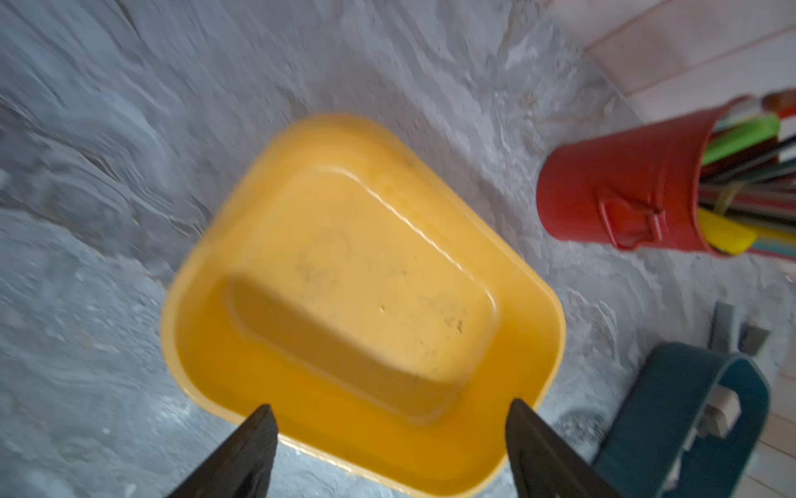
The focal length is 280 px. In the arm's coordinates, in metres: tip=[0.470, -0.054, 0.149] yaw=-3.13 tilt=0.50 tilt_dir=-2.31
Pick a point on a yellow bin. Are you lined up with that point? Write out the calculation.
Yellow bin: pixel (355, 308)
Going straight down, the gripper lands at: (332, 305)
Gap right in the picture ≈ 0.018 m
Gap up in the picture ≈ -0.004 m
Picture right, in the arm's axes = (cos(yaw), sin(yaw)) = (cos(-3.13), sin(-3.13)) = (-1.000, -0.012)
Picture up, in the arm's axes = (-sin(yaw), cos(yaw)) = (0.012, -1.000)
Move = gap right × picture right + gap up × picture up = 0.018 × (-1.000, -0.012) + (-0.004) × (0.012, -1.000) = (-0.018, 0.004) m
New position = tip + move = (0.470, -0.054) + (-0.018, 0.004) = (0.452, -0.050) m
Distance to move = √((-0.018)² + 0.004²) = 0.018 m
Lined up (within 0.02 m)? 0.018 < 0.02, so yes
